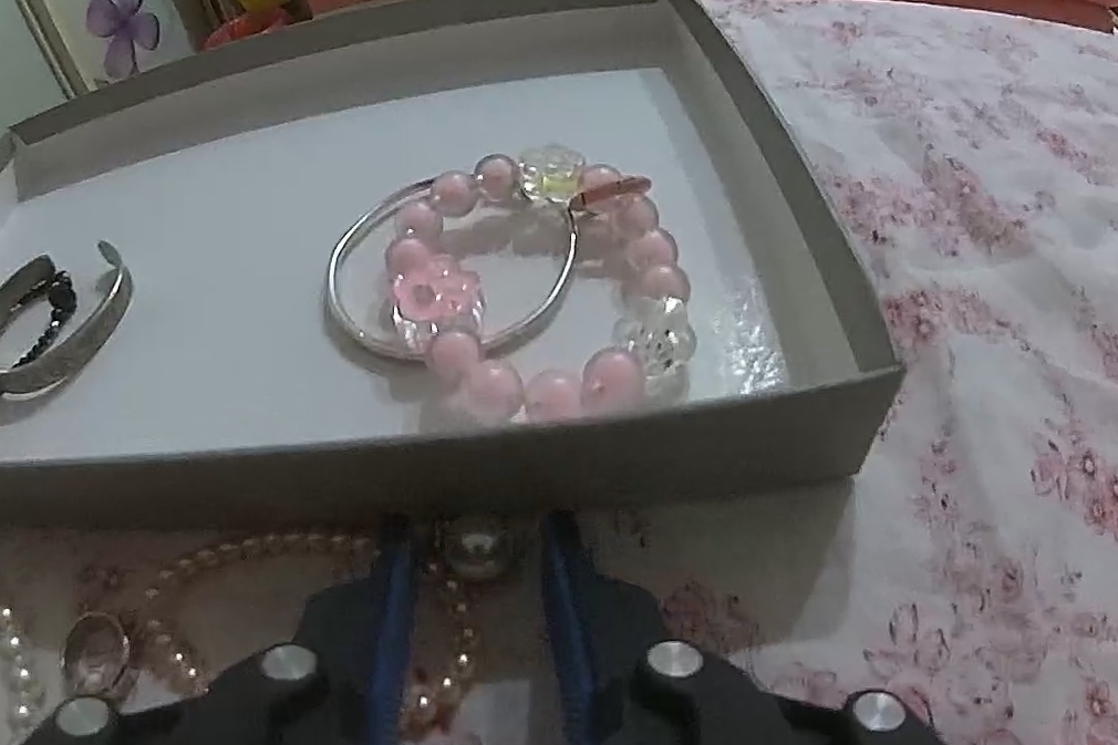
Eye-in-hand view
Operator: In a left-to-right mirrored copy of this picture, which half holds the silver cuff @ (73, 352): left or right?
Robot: right
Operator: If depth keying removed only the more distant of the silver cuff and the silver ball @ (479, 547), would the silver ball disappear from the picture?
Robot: no
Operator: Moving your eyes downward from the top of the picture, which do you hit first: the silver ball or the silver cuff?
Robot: the silver cuff
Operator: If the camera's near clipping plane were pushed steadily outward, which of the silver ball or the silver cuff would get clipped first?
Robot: the silver ball
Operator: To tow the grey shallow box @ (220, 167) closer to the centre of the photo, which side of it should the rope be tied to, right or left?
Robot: right
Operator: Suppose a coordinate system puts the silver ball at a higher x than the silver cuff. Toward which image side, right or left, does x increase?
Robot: right
